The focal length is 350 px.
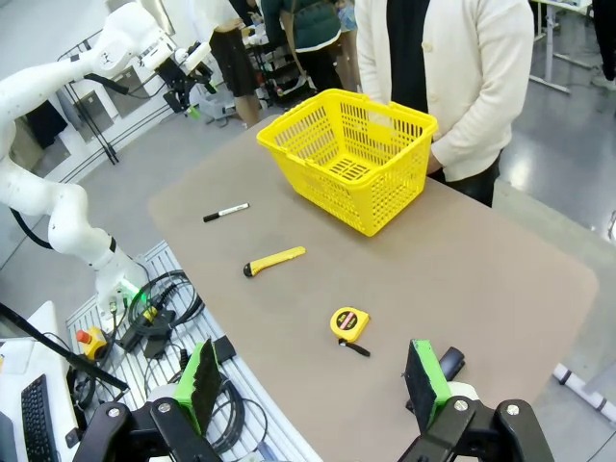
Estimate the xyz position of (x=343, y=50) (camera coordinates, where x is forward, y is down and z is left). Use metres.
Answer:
(2.364, -1.430, -0.272)

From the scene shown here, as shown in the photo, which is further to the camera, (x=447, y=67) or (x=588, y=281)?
(x=447, y=67)

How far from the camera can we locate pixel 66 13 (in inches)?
104.63

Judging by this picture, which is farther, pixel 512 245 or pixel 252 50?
pixel 252 50

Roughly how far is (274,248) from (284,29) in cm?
171.0

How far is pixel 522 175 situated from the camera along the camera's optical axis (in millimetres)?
1913

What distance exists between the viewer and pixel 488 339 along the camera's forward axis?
52.3 cm

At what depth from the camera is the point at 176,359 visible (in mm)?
841

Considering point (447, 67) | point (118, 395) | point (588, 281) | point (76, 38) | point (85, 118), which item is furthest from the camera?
point (85, 118)

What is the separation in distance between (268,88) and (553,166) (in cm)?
264.9

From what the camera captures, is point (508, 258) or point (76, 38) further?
point (76, 38)

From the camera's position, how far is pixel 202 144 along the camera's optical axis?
3294mm

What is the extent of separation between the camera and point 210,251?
858 mm

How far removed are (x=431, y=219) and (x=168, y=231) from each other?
0.717 m

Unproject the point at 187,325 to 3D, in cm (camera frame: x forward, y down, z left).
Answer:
(90.8, 23.8, 33.2)

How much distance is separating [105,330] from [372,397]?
86.8cm

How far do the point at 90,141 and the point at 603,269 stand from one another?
5019 mm

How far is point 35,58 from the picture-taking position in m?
2.669

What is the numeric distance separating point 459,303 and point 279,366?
0.346 metres

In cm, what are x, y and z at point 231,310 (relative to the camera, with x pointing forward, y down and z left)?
(71.9, 15.0, 16.0)

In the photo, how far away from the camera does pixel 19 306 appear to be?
2.542 meters

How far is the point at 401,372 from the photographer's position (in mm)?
535

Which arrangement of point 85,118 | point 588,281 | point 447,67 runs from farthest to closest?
1. point 85,118
2. point 447,67
3. point 588,281
